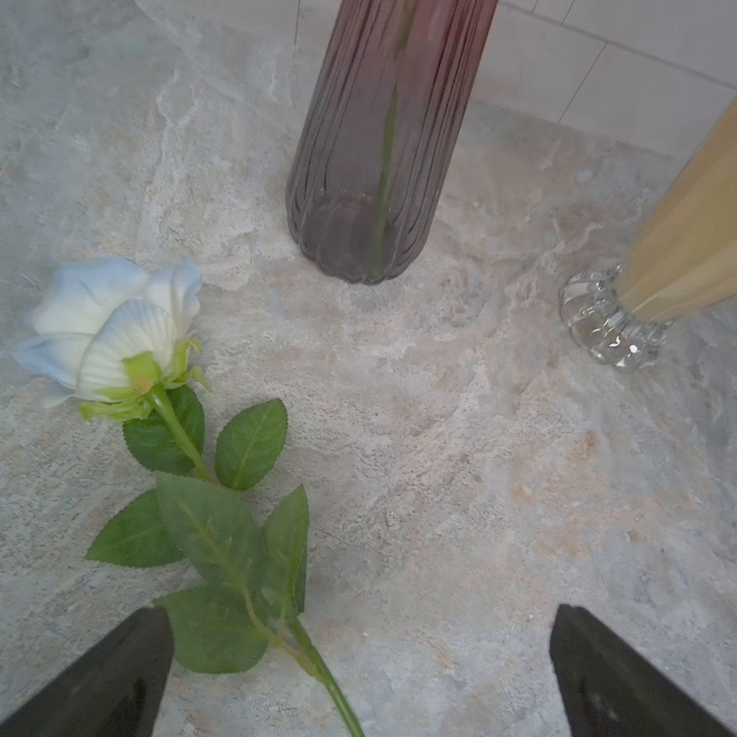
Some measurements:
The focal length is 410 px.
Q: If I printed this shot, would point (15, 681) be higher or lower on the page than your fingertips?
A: In the shot, point (15, 681) appears lower than the fingertips.
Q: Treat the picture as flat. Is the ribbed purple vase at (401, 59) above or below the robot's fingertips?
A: The ribbed purple vase at (401, 59) appears above the robot's fingertips in the picture.
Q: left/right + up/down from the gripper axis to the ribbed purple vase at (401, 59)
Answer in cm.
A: The in-plane displacement from the gripper axis to the ribbed purple vase at (401, 59) amounts to 1.8 cm right and 12.7 cm up.
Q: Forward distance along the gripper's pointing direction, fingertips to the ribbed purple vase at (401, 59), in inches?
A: Estimated 6.9 in.
